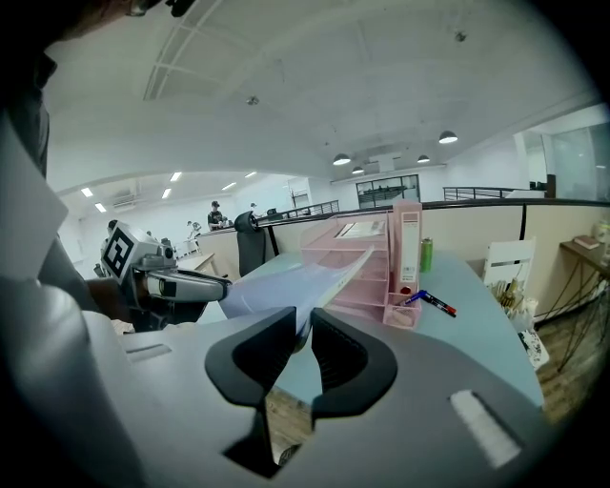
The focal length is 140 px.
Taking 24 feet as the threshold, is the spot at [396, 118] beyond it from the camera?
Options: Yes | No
No

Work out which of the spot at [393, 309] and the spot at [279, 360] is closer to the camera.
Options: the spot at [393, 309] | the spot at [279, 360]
the spot at [279, 360]

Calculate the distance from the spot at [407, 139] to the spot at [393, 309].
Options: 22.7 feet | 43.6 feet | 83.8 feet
22.7 feet

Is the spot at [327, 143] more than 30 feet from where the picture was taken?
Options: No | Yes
No

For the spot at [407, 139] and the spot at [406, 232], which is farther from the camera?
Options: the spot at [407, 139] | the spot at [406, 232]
the spot at [407, 139]

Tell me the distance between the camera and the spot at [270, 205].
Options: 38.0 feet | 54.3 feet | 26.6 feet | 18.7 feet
18.7 feet

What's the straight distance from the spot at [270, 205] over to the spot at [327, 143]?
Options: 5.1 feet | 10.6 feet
10.6 feet

